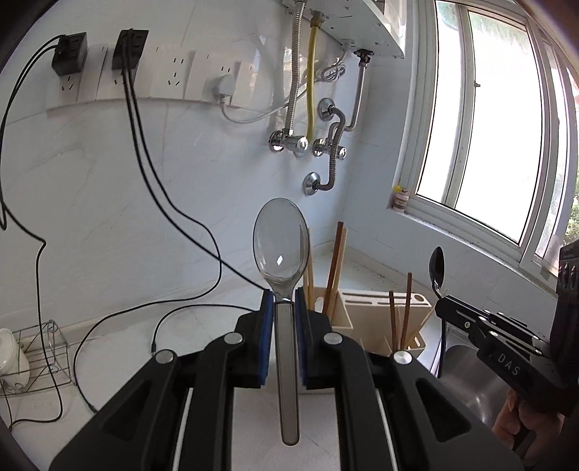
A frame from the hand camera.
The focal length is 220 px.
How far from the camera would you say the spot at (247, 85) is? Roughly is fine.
about 0.32 metres
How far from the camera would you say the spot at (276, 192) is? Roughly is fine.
about 0.51 metres
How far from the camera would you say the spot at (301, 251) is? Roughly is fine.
about 0.13 metres
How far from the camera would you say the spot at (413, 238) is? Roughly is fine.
about 0.61 metres
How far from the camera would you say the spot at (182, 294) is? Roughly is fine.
about 0.43 metres
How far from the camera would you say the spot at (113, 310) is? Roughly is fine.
about 0.32 metres
